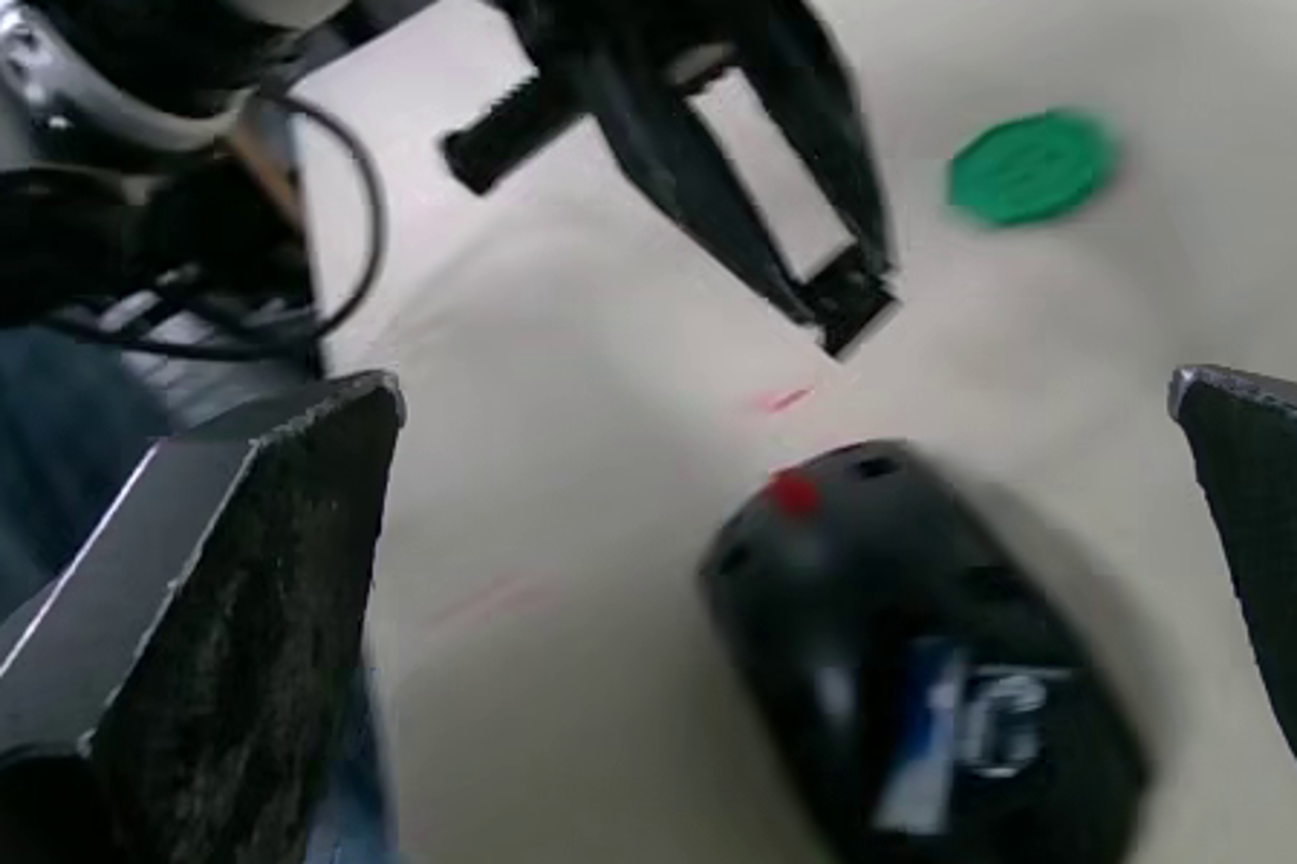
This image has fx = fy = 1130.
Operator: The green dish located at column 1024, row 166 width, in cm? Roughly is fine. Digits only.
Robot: 5
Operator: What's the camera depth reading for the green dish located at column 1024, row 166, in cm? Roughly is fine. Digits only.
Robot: 32
